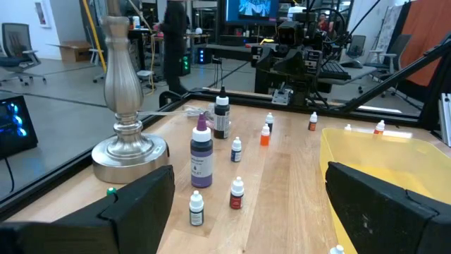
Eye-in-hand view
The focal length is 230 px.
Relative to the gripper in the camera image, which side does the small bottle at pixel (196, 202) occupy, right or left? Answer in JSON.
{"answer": "left"}

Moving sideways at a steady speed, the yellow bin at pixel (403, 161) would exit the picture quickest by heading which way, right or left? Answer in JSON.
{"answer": "right"}

